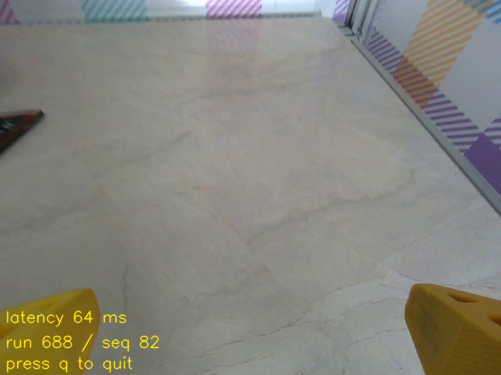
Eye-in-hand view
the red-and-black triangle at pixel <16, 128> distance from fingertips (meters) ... 0.286
